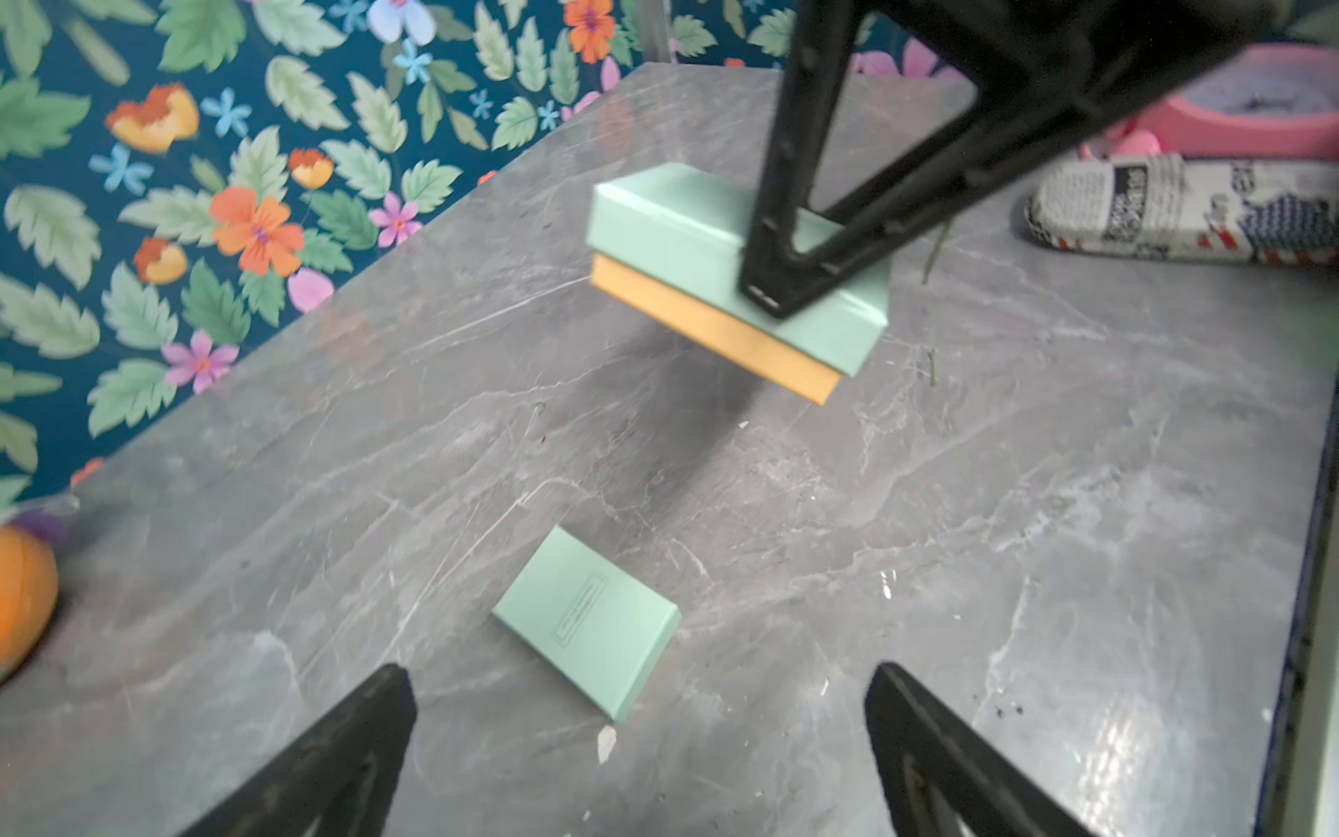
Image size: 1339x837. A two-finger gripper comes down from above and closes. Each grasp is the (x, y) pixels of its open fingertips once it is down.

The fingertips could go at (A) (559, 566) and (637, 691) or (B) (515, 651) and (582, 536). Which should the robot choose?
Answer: B

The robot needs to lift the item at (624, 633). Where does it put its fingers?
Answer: [[550, 694], [635, 560]]

